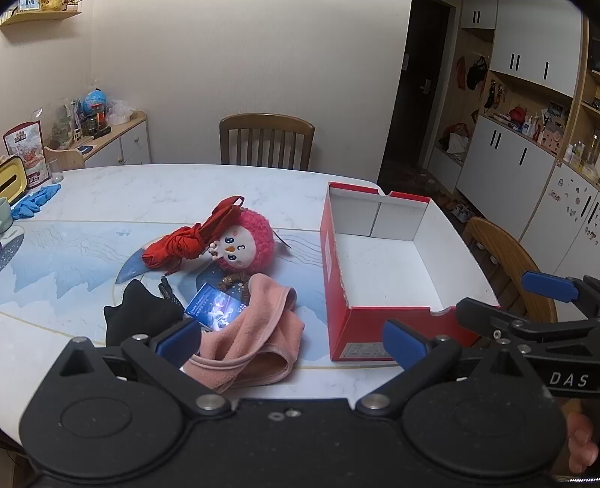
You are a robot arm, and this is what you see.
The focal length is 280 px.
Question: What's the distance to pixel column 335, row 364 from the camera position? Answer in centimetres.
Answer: About 31.5 centimetres from the camera.

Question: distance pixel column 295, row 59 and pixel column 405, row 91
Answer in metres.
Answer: roughly 1.987 metres

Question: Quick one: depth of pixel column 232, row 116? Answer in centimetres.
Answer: Roughly 112.8 centimetres.

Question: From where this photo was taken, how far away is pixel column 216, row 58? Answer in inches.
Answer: 39.7 inches.

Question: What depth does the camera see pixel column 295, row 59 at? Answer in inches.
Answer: I'd estimate 41.1 inches.

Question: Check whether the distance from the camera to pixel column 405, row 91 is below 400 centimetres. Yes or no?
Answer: Yes.

